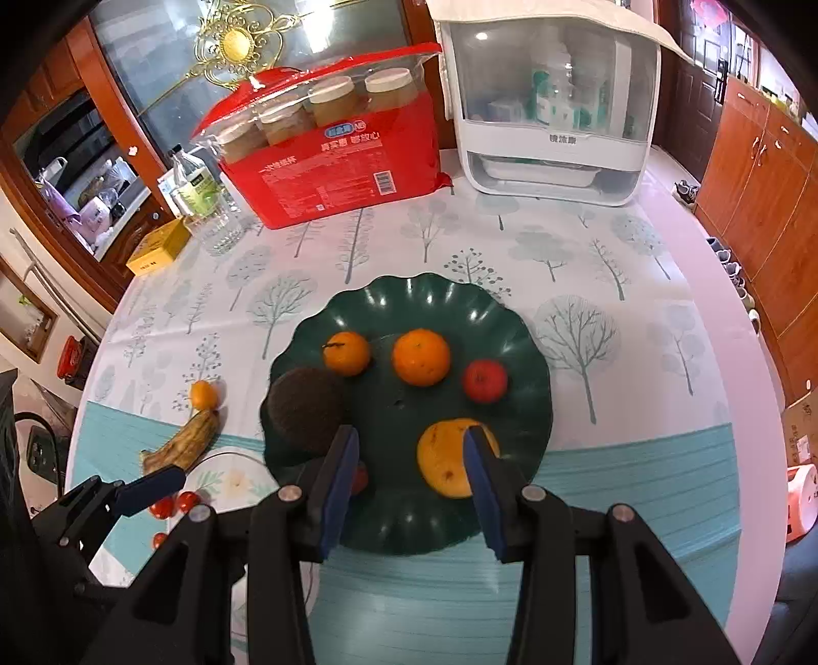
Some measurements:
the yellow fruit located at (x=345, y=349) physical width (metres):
0.040
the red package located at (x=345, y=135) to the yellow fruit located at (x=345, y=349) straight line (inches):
10.2
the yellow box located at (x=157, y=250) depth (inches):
18.0
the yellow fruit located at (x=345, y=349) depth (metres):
0.255
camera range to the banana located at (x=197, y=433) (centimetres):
25.5
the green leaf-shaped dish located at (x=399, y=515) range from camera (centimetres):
20.6
